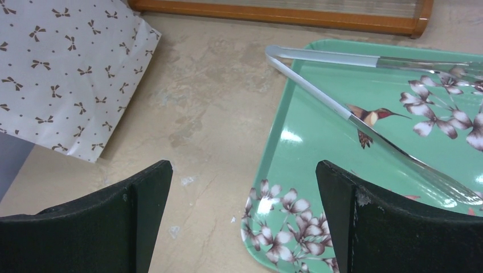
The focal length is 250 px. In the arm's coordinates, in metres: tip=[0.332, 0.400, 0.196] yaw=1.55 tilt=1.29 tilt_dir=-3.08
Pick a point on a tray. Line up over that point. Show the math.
Tray: pixel (286, 235)
Where the gripper would land: (284, 202)
Offset right in the picture ≈ -0.001 m
Offset up in the picture ≈ -0.039 m
Picture right, in the arm's axes = (cos(yaw), sin(yaw)) = (cos(1.55), sin(1.55)) = (0.021, 1.000)
Picture up, in the arm's axes = (-sin(yaw), cos(yaw)) = (-1.000, 0.021)
Move = offset right × picture right + offset up × picture up = -0.001 × (0.021, 1.000) + (-0.039) × (-1.000, 0.021) = (0.039, -0.002) m
Target = tip + move = (0.332, 0.400) + (0.039, -0.002) = (0.371, 0.398) m
Length of the move = √(0.039² + (-0.002)²) = 0.039 m
Lined up before the move (within 0.02 m)? 0.039 ≥ 0.02, so no
